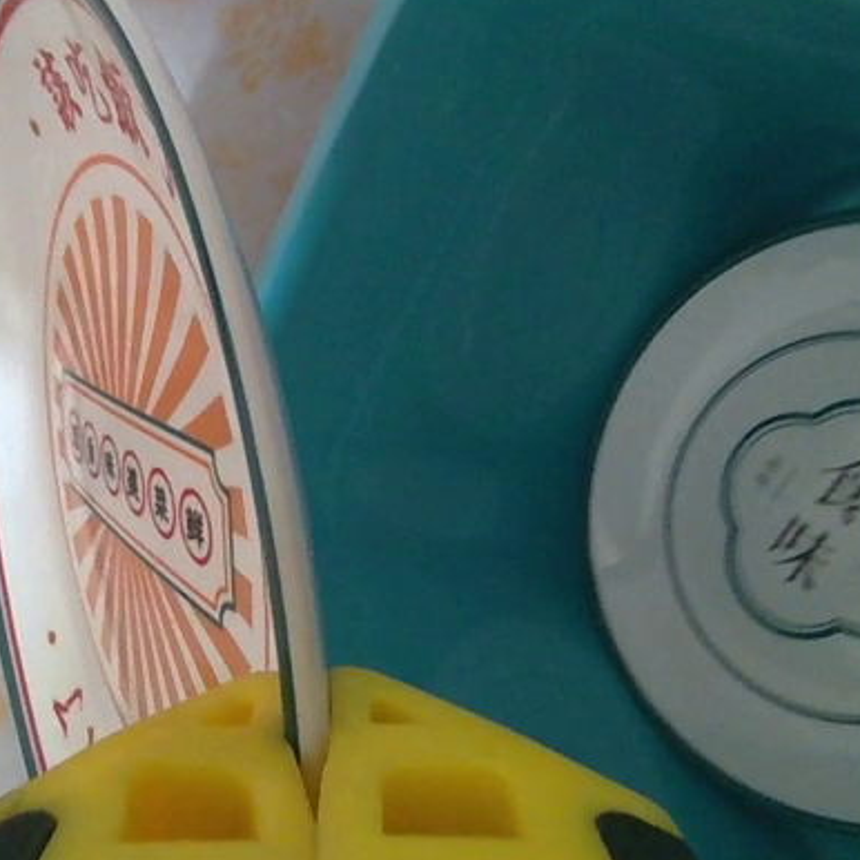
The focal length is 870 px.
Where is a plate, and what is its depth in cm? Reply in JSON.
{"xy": [812, 473], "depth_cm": 27.4}
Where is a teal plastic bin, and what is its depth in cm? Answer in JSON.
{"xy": [622, 74], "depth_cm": 25.6}
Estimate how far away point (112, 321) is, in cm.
16.1
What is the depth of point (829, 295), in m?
0.26
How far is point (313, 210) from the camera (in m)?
0.27
